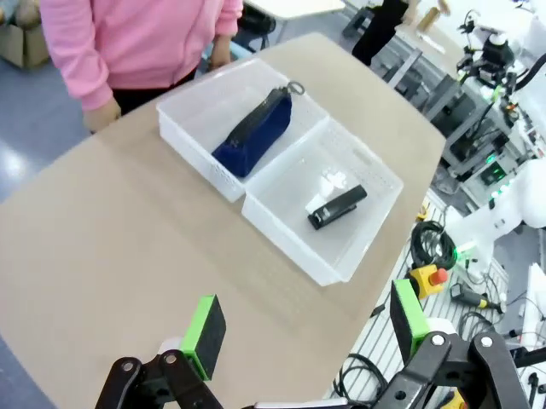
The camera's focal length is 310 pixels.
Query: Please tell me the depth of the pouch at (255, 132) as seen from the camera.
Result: 21.2 in from the camera.
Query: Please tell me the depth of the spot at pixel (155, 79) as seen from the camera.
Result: 26.7 in from the camera.
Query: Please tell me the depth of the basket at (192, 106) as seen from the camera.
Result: 22.3 in from the camera.
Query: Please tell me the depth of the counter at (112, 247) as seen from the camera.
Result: 16.7 in from the camera.
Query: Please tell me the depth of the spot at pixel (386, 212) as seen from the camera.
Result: 22.2 in from the camera.
